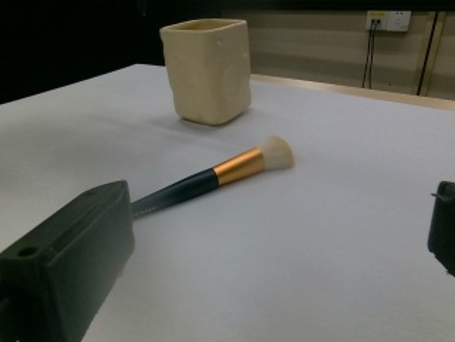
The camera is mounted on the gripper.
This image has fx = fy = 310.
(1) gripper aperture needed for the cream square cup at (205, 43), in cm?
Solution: Looks like 9.5 centimetres.
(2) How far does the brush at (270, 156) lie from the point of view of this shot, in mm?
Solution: 275 millimetres, roughly.
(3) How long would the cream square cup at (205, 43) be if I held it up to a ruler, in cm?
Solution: It's 13.4 centimetres long.
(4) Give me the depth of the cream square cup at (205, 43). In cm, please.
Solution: The camera is 31.5 centimetres from the cream square cup at (205, 43).
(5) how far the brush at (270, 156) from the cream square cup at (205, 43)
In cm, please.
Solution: My estimate is 13.9 centimetres.
